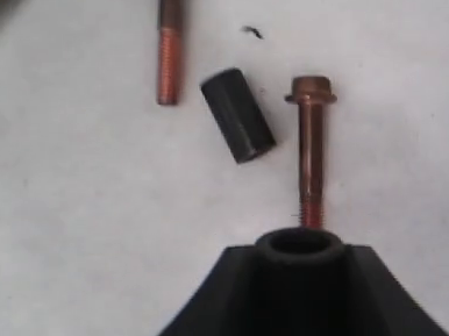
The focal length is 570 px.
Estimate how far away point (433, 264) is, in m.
0.218
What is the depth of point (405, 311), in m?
0.089
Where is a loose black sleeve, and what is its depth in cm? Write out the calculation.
Position in the image: (239, 114)
Endpoints: (217, 73), (259, 156)
Span in pixels = √((259 − 217)² + (156 − 73)²) = 93 px
Physical span ≈ 3.4 cm
Distance = focal length × physical span / span in pixels = 570 × 3.4 / 93 = 20.8 cm
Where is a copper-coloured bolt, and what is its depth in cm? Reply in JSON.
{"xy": [311, 147], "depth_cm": 21.0}
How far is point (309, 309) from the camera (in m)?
0.102
